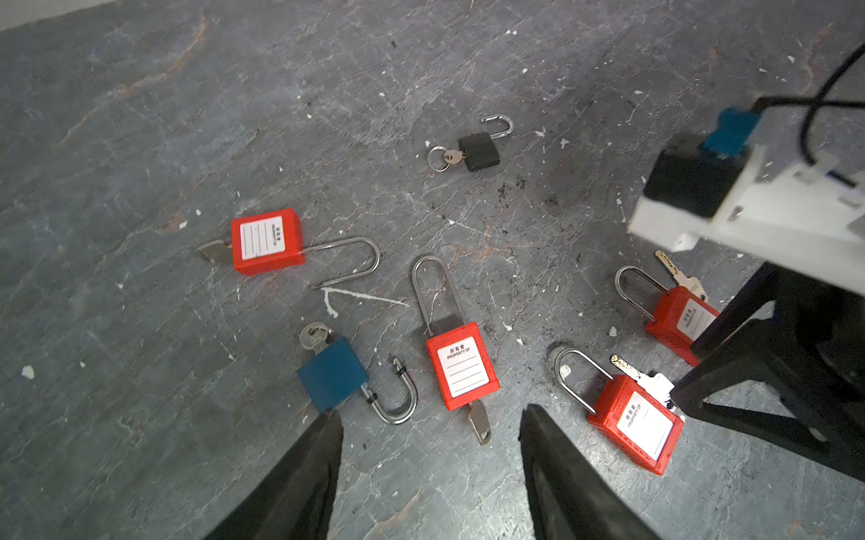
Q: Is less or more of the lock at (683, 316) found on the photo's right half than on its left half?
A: more
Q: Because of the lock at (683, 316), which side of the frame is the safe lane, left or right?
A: left
